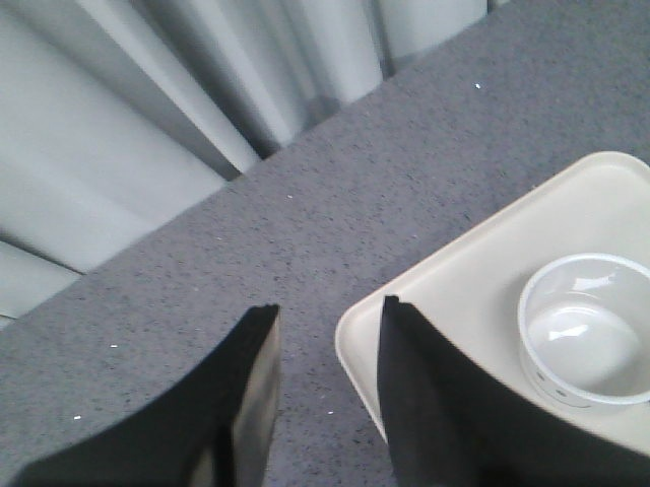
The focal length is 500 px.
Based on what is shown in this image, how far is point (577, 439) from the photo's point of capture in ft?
0.215

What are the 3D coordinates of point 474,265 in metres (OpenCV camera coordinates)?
(0.128, 0.038, 0.429)

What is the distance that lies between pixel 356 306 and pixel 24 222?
12.82 inches

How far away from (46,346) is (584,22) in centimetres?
64.7

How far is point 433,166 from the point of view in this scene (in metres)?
0.487

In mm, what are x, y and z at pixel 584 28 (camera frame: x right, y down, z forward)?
(262, -195, 509)

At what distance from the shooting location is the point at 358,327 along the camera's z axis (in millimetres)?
433

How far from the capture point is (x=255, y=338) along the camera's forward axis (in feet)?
0.325

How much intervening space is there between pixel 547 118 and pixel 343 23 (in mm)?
214

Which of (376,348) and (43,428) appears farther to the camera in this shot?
(43,428)

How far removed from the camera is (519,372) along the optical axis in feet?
1.259

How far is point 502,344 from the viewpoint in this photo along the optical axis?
0.396 metres

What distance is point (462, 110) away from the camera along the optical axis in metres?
0.509

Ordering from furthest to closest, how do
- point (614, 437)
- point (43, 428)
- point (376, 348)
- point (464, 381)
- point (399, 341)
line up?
point (43, 428) > point (376, 348) > point (614, 437) > point (399, 341) > point (464, 381)

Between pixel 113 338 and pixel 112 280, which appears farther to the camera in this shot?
pixel 112 280

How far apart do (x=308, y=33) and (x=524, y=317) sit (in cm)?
33.3

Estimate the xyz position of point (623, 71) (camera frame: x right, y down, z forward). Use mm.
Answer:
(281, -141, 475)

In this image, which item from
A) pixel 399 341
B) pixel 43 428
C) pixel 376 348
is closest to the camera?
pixel 399 341

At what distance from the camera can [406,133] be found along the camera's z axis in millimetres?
515

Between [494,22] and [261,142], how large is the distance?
0.943ft

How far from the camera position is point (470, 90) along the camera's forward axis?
51.6 centimetres

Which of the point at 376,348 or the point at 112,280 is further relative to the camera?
the point at 112,280

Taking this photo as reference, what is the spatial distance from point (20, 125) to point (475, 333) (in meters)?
0.397
